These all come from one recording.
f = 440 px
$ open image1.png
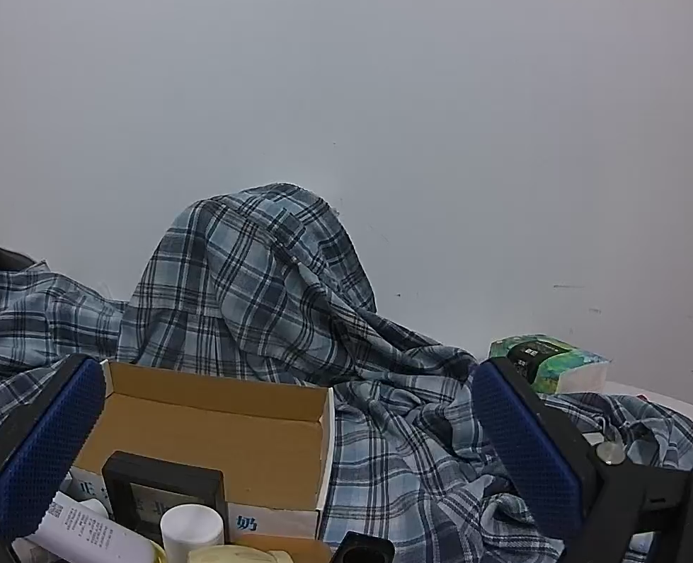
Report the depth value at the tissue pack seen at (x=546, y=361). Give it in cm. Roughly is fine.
Approximately 47 centimetres.

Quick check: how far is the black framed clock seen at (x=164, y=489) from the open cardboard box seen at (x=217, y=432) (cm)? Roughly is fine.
Approximately 18 centimetres.

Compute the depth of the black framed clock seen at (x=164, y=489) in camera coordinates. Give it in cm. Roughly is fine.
Approximately 21 centimetres.

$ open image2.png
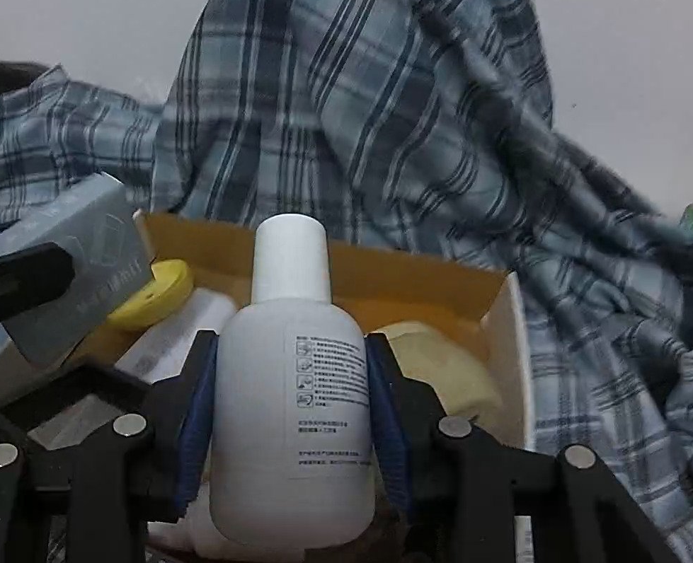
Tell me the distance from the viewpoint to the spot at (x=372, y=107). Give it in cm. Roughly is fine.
Approximately 23 centimetres.

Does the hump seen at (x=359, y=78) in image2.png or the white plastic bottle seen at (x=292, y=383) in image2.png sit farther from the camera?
The hump.

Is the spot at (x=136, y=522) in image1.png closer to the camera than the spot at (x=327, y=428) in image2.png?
No.

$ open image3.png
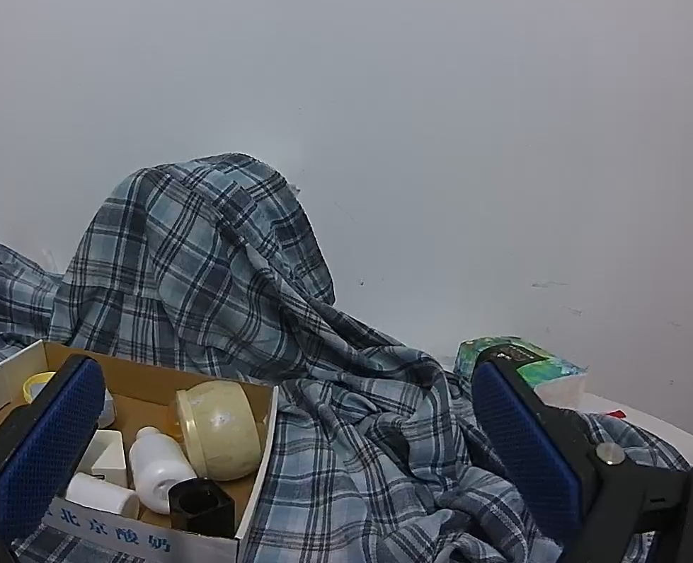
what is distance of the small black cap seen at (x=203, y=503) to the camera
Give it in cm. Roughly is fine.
Approximately 22 centimetres.

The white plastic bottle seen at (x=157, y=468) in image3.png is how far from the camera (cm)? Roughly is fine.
Approximately 23 centimetres.

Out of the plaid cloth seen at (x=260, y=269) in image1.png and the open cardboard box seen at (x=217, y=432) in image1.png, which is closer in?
The open cardboard box.

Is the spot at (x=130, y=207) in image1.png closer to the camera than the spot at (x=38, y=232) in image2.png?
No.

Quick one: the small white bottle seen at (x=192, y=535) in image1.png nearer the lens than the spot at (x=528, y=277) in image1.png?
Yes.

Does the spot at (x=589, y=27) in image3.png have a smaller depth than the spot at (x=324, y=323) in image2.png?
No.

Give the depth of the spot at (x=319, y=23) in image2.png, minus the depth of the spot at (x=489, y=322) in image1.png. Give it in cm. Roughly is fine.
-40 centimetres.

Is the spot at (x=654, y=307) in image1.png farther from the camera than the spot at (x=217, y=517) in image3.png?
Yes.

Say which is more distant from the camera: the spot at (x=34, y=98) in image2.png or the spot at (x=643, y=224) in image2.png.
The spot at (x=34, y=98) in image2.png.

